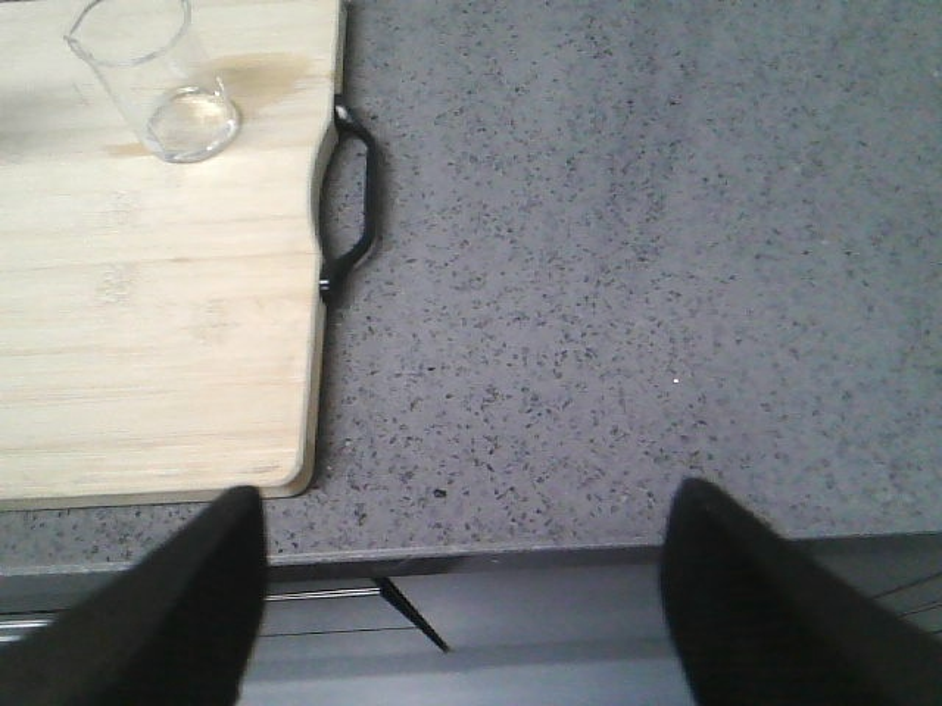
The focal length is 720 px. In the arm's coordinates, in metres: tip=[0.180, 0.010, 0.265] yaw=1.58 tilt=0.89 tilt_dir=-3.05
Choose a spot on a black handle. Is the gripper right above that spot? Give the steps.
Black handle: pixel (334, 271)
Where the gripper would land: (529, 652)
Gap right in the image ≈ -0.072 m
Gap up in the image ≈ 0.151 m
Image right, in the arm's axes = (cos(yaw), sin(yaw)) = (cos(1.58), sin(1.58)) = (-0.009, 1.000)
Image up, in the arm's axes = (-sin(yaw), cos(yaw)) = (-1.000, -0.009)
Move = gap right × image right + gap up × image up = -0.072 × (-0.009, 1.000) + 0.151 × (-1.000, -0.009) = (-0.150, -0.073) m
Target = tip + move = (0.180, 0.010) + (-0.150, -0.073) = (0.030, -0.063) m
Length of the move = √((-0.150)² + (-0.073)²) = 0.167 m
Lined up (within 0.02 m)? 0.167 ≥ 0.02, so no
